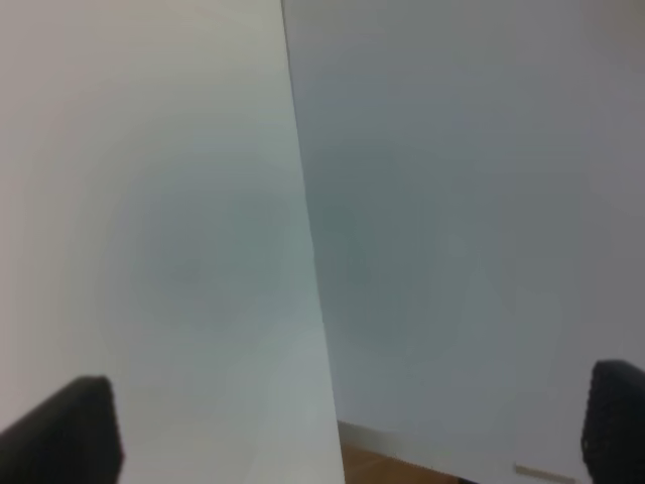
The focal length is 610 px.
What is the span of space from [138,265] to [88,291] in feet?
0.124

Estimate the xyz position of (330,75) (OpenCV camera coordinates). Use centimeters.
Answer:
(0.4, -13.6, 49.7)

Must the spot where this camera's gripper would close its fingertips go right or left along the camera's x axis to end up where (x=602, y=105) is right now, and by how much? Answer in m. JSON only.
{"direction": "right", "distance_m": 0.138}

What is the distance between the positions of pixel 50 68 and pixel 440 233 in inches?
11.41

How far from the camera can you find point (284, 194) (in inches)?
19.74

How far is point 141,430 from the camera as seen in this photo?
422 mm

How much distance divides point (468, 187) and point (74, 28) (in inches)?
11.64

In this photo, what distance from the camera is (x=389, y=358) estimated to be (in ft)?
1.528

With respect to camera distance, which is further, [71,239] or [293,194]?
[293,194]

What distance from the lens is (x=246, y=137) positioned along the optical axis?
49.2 cm

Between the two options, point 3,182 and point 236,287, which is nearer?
point 3,182

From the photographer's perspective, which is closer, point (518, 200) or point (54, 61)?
point (518, 200)

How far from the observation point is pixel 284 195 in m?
0.501

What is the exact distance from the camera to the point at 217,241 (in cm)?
46.8

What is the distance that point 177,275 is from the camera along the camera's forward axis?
449 millimetres

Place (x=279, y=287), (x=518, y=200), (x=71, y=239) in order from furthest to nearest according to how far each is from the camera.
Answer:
(x=279, y=287)
(x=71, y=239)
(x=518, y=200)

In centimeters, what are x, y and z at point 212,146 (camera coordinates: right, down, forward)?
(-8.7, -7.5, 47.6)

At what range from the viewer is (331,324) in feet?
1.667

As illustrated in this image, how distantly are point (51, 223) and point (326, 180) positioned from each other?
8.24 inches

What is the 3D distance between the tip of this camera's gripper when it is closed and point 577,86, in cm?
26.6

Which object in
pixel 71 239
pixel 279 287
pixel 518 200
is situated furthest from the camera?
pixel 279 287

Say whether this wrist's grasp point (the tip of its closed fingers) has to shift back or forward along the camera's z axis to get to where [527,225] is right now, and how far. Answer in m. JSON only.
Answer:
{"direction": "forward", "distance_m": 0.233}

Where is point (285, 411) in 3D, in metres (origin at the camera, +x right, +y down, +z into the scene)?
(-0.030, 0.130, 0.474)

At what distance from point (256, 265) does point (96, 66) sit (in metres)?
0.185

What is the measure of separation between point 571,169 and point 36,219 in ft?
1.090

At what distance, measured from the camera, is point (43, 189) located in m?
0.413

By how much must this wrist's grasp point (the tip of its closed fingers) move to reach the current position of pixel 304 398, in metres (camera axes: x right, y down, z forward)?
(-0.018, 0.093, 0.363)
